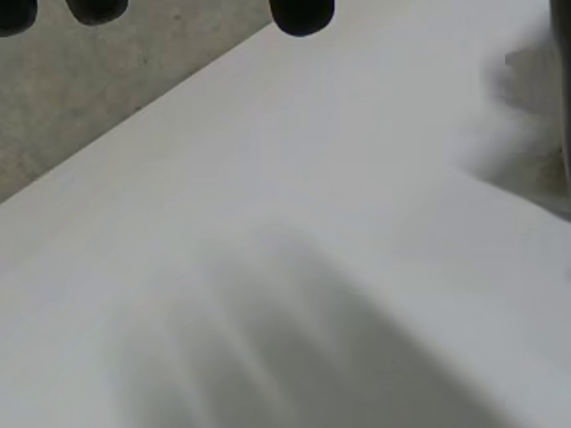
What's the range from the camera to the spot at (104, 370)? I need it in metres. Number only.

0.311

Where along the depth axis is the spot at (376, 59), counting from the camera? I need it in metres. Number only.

0.447

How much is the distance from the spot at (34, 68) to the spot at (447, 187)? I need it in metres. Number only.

0.397

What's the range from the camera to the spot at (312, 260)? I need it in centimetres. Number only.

30.6

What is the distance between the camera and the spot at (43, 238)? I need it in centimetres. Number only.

47.2

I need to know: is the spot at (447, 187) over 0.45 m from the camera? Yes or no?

No

